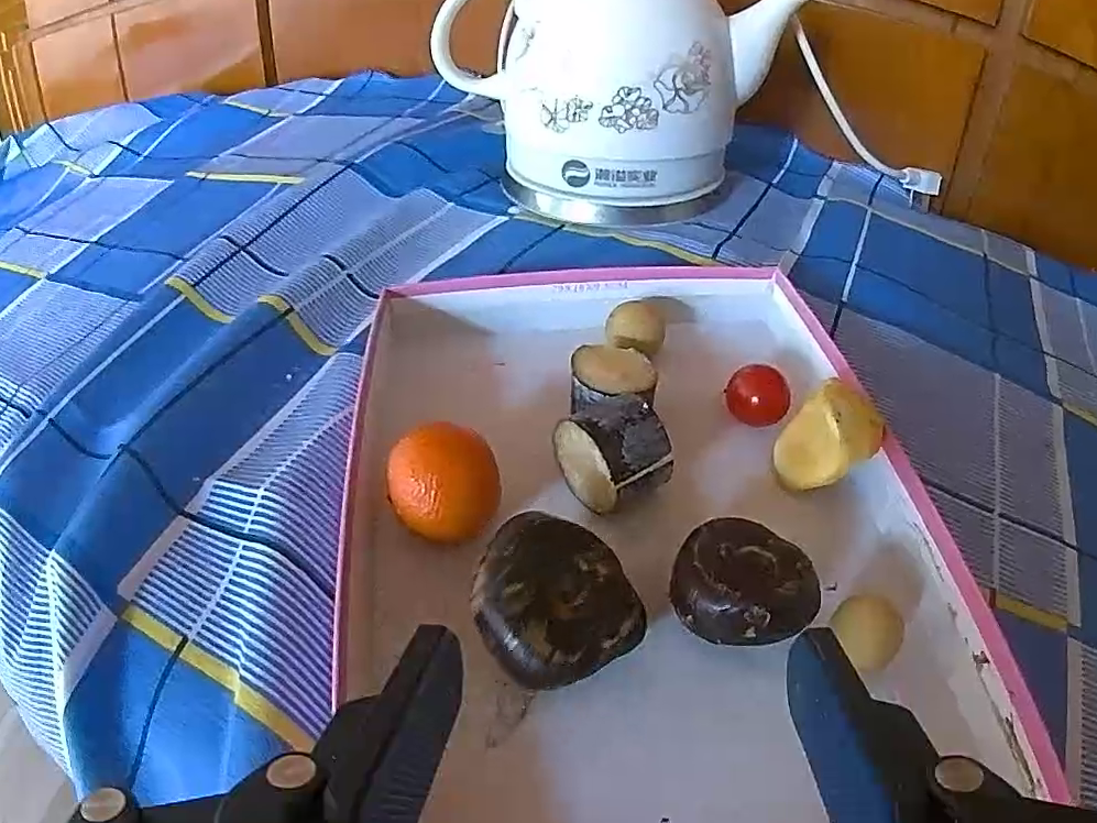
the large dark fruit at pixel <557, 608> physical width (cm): 4.4
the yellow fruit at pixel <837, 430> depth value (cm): 22.0
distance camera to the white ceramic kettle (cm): 33.9
